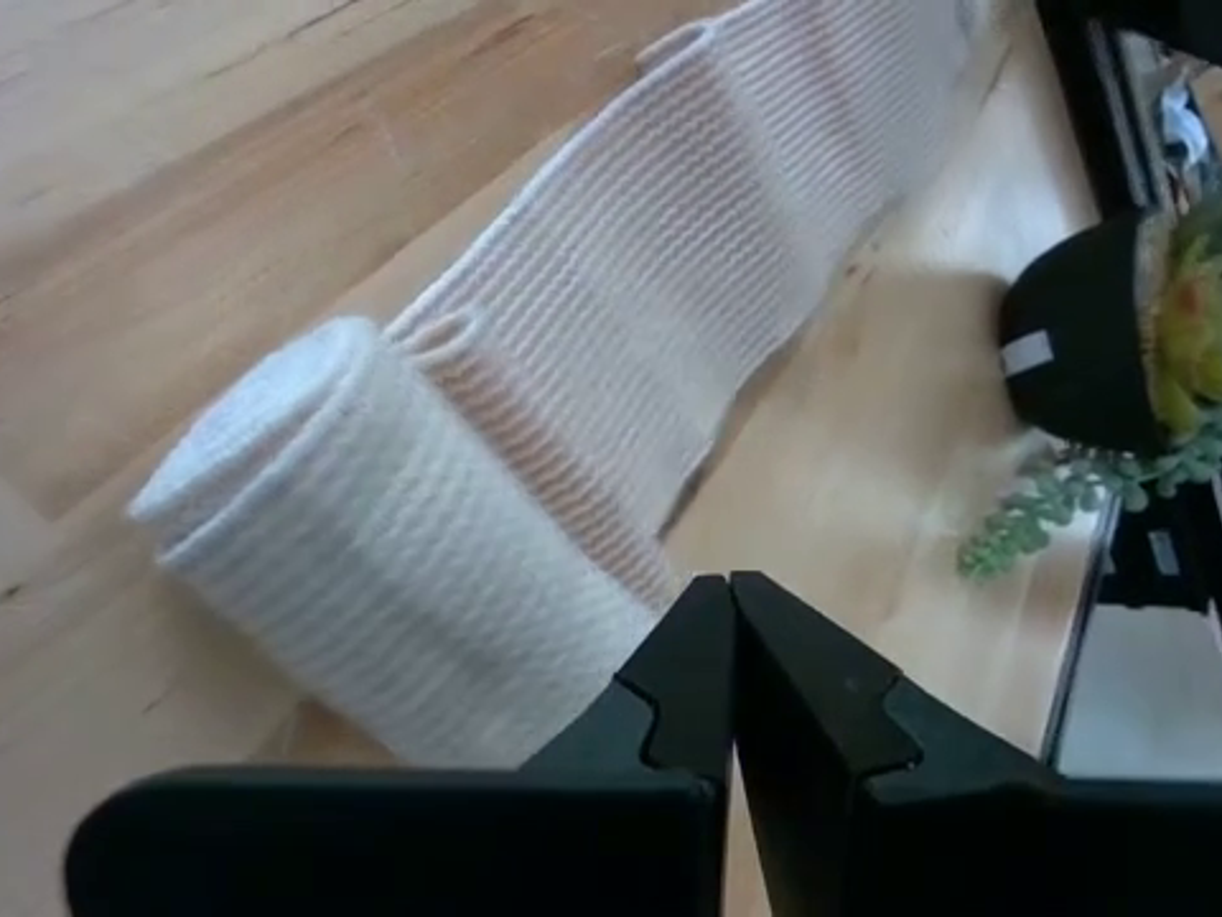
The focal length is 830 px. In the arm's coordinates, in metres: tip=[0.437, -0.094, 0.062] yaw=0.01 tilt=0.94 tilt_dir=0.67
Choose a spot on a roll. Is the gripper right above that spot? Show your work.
Roll: pixel (398, 574)
Spot straight below the gripper: (536, 610)
Error right in the image ≈ -0.025 m
Error up in the image ≈ 0.005 m
Image right, in the arm's axes = (cos(yaw), sin(yaw)) = (cos(0.01), sin(0.01)) = (1.000, 0.010)
Image up, in the arm's axes = (-sin(yaw), cos(yaw)) = (-0.010, 1.000)
Move = error right × image right + error up × image up = -0.025 × (1.000, 0.010) + 0.005 × (-0.010, 1.000) = (-0.025, 0.005) m
Goal = tip + move = (0.437, -0.094) + (-0.025, 0.005) = (0.412, -0.089) m
Length of the move = √((-0.025)² + 0.005²) = 0.025 m
Lined up (within 0.02 m)? 0.025 ≥ 0.02, so no
